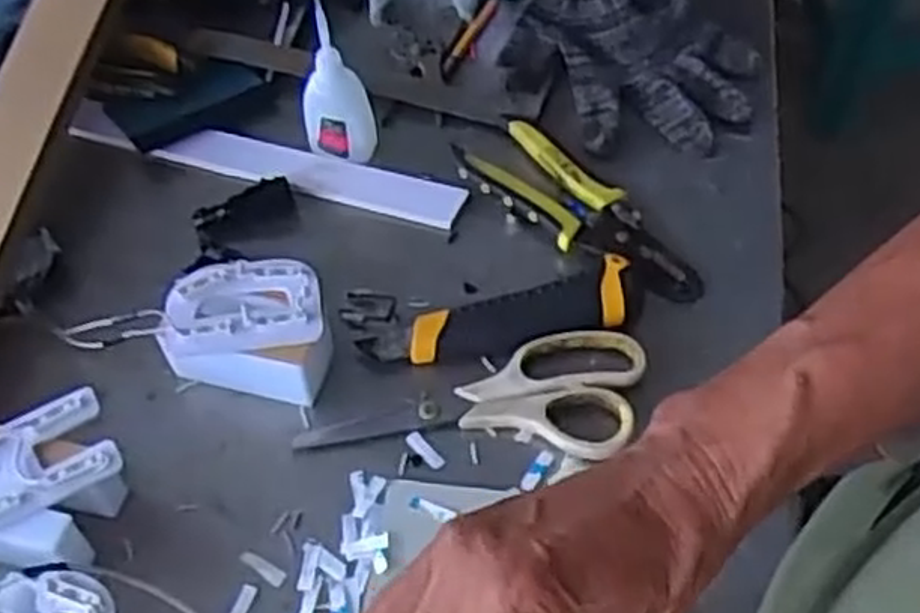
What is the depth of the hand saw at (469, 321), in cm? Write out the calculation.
Opposite edges: (350, 335), (634, 292)
Real size ≈ 16.3 cm
Apparent size = √((634 - 350)² + (335 - 292)²) = 287 px
Focal length ≈ 1070 px
Distance = focal length × real size / apparent size = 1070 × 16.3 / 287 = 60.8 cm
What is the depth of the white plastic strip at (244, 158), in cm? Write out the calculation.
Opposite edges: (75, 115), (461, 211)
Real size ≈ 25.6 cm
Apparent size = √((461 - 75)² + (211 - 115)²) = 398 px
Distance = focal length × real size / apparent size = 1070 × 25.6 / 398 = 68.8 cm
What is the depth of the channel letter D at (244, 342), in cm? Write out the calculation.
Opposite edges: (156, 336), (331, 336)
Real size ≈ 9.6 cm
Apparent size = 331 - 156 = 175 px
Distance = focal length × real size / apparent size = 1070 × 9.6 / 175 = 58.7 cm
